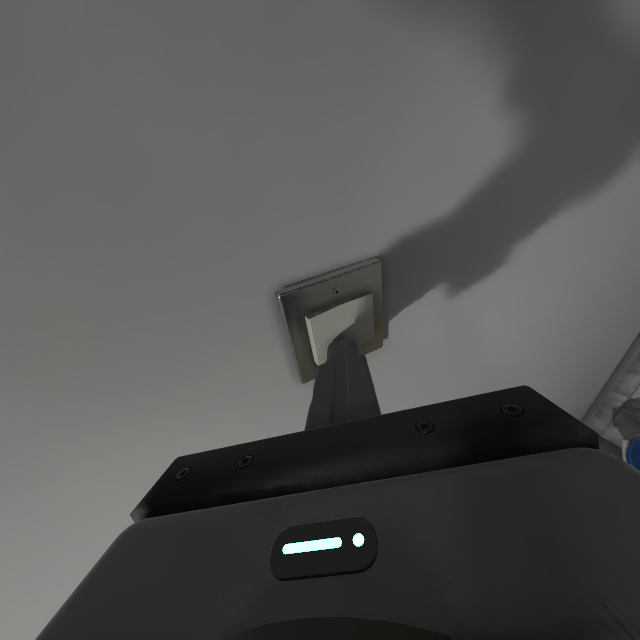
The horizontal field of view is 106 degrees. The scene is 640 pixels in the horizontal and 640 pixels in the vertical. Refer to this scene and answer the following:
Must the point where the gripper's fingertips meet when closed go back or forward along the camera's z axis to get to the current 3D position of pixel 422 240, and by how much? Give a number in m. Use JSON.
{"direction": "forward", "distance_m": 0.021}

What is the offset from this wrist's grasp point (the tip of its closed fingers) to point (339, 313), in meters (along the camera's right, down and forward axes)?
(-0.005, -0.031, -0.006)

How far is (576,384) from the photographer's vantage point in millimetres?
702

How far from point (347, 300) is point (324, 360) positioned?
0.050 metres

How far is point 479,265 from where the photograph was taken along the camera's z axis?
0.834 feet

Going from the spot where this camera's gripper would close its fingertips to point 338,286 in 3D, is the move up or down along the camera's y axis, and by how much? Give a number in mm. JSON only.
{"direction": "up", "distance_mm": 50}

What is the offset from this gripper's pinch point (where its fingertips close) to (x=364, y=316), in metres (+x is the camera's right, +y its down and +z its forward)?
(0.016, -0.029, 0.006)

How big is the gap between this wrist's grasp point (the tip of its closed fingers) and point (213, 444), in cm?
13.3

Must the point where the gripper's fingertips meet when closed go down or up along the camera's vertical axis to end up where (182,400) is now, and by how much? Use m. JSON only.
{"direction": "down", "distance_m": 0.031}

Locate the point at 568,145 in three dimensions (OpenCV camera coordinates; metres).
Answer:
(0.247, -0.173, 0.237)

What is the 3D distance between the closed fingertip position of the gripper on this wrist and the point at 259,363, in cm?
6.6

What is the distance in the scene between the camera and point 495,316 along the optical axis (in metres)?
0.316

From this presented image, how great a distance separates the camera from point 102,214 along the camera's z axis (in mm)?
111

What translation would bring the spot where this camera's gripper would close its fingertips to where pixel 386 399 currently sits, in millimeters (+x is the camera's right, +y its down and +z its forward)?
(60, 69, 101)

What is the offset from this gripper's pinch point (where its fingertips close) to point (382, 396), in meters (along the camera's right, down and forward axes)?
(0.053, 0.063, 0.094)

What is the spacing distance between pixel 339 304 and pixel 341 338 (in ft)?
0.096

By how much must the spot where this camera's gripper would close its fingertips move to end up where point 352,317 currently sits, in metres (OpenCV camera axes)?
(0.006, -0.028, 0.002)

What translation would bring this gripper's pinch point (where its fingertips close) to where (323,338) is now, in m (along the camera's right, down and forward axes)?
(-0.017, -0.012, -0.005)

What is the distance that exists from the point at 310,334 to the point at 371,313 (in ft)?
0.176

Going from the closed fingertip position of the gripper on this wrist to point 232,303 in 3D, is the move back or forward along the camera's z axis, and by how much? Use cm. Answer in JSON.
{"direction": "back", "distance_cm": 2.8}
